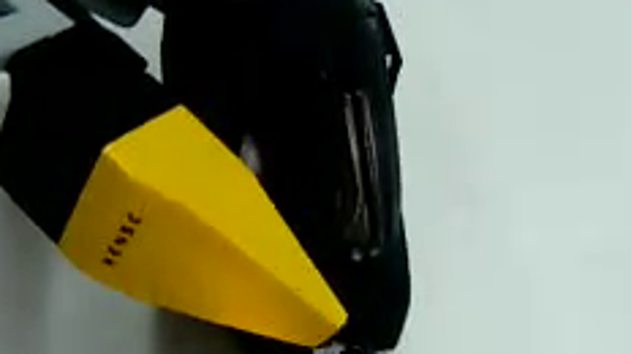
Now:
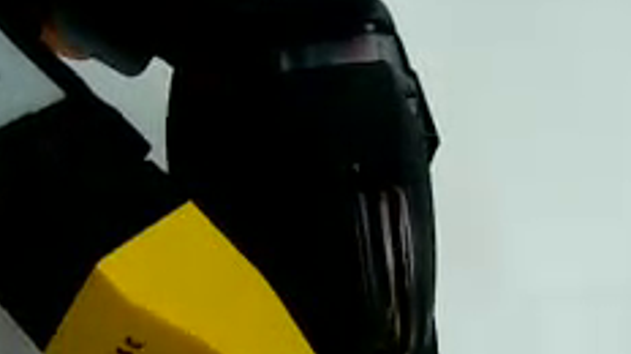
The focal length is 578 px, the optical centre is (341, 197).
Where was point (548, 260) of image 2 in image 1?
[532, 197]
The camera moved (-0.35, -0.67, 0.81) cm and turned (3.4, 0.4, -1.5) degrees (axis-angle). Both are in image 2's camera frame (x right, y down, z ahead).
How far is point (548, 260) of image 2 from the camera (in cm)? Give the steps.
Match in image 1: (532, 197)
Lens distortion: too large to triangulate
Estimated depth ≈ 16.0 cm
